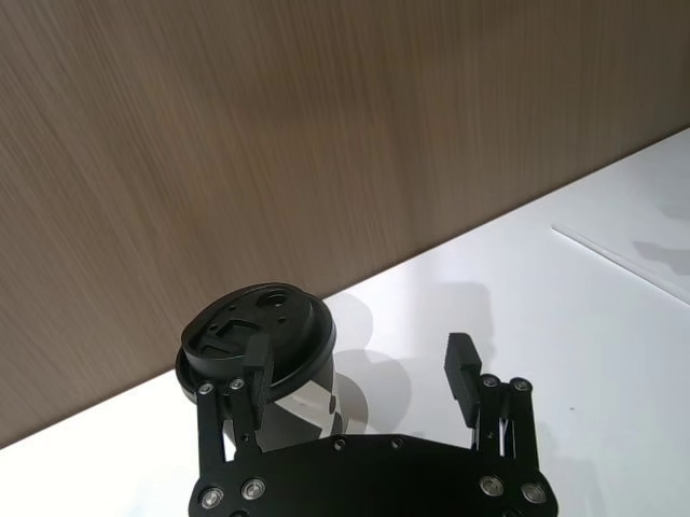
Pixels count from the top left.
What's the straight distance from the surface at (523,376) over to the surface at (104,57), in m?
My estimate is 0.353m.
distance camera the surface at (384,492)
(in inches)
Estimated at 4.2in.
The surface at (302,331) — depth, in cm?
Close to 21.5cm.
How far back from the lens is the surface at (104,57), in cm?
About 27.6cm.
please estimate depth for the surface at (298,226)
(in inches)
Somewhere near 15.2in.
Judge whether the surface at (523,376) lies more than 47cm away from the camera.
No.
